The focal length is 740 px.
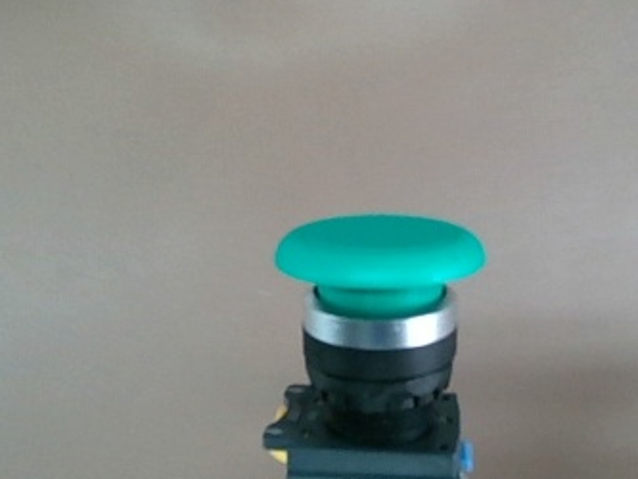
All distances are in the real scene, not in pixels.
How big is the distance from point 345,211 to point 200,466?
0.19 m

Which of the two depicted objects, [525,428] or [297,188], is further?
[297,188]

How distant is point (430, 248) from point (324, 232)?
0.071 ft

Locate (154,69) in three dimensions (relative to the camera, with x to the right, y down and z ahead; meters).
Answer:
(-0.108, -0.113, 0.521)

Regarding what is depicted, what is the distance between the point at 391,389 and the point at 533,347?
29.8cm

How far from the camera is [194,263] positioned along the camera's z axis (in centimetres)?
50.1

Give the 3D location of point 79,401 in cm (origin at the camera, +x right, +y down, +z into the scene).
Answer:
(-16.1, 11.1, 53.1)

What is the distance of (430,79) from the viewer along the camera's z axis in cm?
44.3

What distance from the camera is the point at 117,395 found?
1.703ft

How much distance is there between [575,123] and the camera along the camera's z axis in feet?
1.33

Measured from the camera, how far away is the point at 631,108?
1.295 ft

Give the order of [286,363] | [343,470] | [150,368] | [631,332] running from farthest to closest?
[150,368], [286,363], [631,332], [343,470]

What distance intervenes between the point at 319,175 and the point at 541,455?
214mm

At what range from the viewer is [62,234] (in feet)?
1.79

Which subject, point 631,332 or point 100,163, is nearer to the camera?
point 631,332

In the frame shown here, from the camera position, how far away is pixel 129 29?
53.1 cm

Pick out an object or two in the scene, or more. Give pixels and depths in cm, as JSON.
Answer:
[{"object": "button", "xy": [380, 251], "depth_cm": 13.1}]

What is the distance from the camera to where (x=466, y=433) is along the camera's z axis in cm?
42.3
